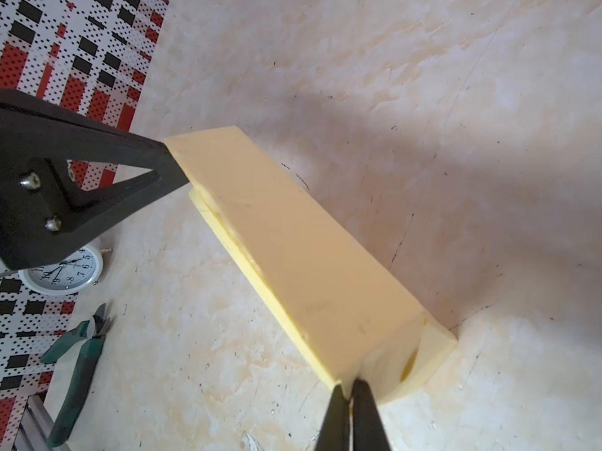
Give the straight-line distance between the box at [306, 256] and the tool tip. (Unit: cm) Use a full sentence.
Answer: From the end effector fingertips to the box at [306, 256] it is 4.9cm.
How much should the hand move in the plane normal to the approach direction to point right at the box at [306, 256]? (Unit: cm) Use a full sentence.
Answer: To center the box at [306, 256] on the tool axis, the gripper moves 1.4cm left and 2.6cm up.
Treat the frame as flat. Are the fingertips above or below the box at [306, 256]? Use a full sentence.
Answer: The fingertips appear below the box at [306, 256] in the frame.
